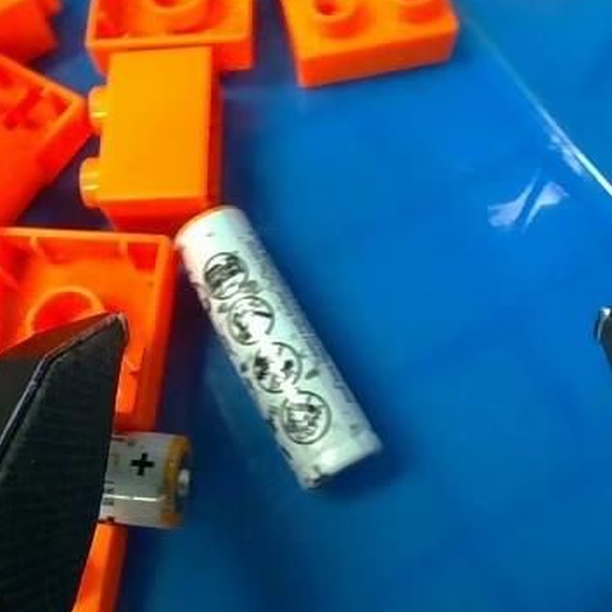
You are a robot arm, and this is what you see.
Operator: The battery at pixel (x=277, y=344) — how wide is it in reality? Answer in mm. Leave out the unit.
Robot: 15
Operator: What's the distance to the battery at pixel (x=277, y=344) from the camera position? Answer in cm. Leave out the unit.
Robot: 11.4
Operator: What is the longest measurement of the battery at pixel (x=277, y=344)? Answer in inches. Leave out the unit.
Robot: 2.0
